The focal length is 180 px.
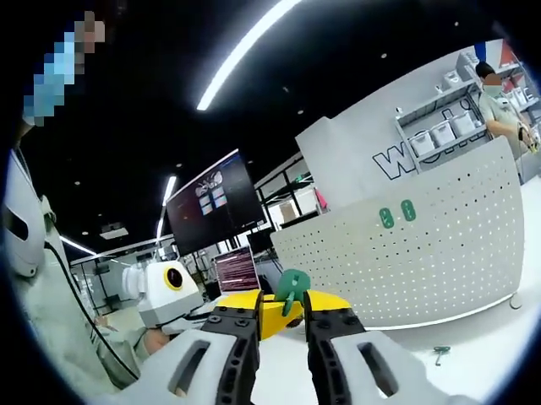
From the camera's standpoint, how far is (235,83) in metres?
1.666

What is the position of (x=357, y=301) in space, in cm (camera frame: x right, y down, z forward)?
(20.5, 25.2, 39.9)

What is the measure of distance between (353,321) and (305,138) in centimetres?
324.9

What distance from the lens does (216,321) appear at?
6.0 cm

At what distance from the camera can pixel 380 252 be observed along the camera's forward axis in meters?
0.344

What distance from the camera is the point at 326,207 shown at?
111.58 inches

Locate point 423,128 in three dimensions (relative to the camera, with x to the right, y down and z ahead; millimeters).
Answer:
(2069, -1146, 1785)

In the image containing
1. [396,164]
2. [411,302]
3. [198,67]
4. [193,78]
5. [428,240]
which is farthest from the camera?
[396,164]

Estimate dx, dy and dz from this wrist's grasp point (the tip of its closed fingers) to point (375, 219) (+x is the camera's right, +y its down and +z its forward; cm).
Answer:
(19.0, -2.9, 21.5)

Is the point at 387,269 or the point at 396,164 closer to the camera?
the point at 387,269

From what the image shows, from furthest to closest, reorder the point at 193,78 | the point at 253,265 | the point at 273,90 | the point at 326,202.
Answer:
1. the point at 326,202
2. the point at 273,90
3. the point at 193,78
4. the point at 253,265

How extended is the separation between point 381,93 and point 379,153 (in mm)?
1044

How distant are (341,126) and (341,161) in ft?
2.157

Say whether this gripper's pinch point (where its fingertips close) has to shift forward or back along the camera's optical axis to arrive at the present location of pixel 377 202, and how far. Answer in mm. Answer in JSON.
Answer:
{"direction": "forward", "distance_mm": 207}

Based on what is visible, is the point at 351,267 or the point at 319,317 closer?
the point at 319,317

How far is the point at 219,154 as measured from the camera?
302.2 centimetres

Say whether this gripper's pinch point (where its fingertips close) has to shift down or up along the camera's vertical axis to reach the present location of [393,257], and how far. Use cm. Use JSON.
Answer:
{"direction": "down", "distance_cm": 5.4}

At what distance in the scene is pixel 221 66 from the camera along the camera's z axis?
1.112 meters

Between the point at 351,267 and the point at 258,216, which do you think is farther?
the point at 258,216

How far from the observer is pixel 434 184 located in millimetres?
244

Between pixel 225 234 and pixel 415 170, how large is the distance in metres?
2.627

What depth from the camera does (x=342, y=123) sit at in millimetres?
2670

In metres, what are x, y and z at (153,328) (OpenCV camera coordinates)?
(-0.131, 0.125, 0.115)

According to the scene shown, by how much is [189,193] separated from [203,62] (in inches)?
57.67

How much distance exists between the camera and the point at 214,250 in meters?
4.444

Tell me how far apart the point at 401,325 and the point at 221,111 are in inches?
103.03

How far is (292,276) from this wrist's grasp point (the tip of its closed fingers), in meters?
0.005
